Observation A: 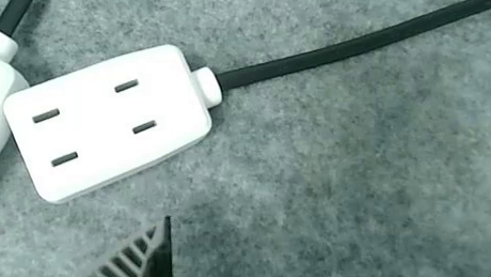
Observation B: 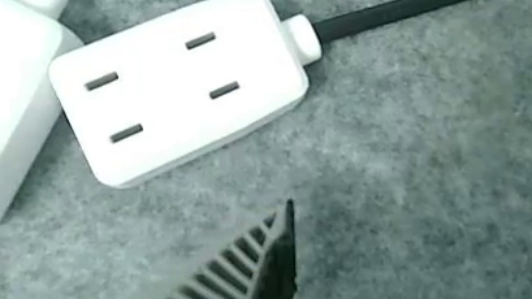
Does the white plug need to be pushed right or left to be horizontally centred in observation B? right
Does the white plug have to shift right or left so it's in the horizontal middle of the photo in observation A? right
